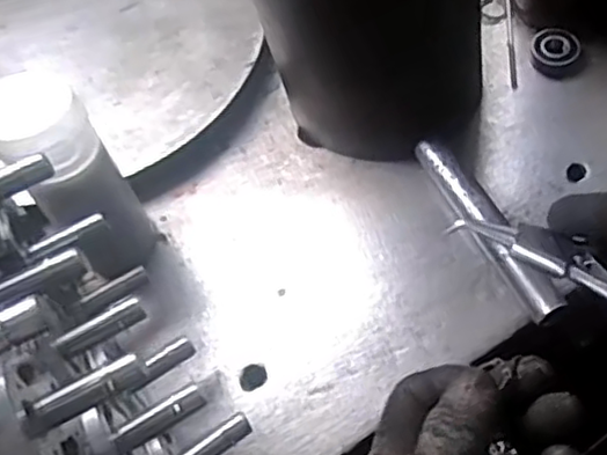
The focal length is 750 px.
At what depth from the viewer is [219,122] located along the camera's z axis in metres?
0.521

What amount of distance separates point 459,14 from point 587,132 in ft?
0.377

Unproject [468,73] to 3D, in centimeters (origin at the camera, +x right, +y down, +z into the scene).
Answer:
(10.7, -10.1, 48.0)

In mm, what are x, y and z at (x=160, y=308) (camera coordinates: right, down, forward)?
(-76, 45, 464)

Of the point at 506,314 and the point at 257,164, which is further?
the point at 257,164

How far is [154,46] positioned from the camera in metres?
0.550

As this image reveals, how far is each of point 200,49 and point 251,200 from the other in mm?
122

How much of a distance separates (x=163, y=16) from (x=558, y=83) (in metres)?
0.281

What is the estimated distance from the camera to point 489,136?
0.481 m

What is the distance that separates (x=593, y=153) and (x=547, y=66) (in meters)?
0.077

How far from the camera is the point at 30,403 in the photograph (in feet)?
0.949

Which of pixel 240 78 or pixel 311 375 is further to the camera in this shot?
pixel 240 78

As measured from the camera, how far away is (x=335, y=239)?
46.3 centimetres

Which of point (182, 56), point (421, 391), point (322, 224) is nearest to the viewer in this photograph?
point (421, 391)

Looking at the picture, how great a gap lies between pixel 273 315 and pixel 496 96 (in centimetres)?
20.5

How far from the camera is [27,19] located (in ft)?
1.924

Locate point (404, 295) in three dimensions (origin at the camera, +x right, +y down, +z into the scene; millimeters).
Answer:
(59, 39, 433)

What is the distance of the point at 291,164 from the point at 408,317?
13.3cm

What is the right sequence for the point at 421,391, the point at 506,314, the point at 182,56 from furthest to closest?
1. the point at 182,56
2. the point at 506,314
3. the point at 421,391

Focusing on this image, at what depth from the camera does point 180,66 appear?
21.06 inches

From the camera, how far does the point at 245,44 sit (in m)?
0.530

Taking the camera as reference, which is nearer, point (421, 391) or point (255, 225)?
point (421, 391)

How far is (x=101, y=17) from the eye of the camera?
0.575 m
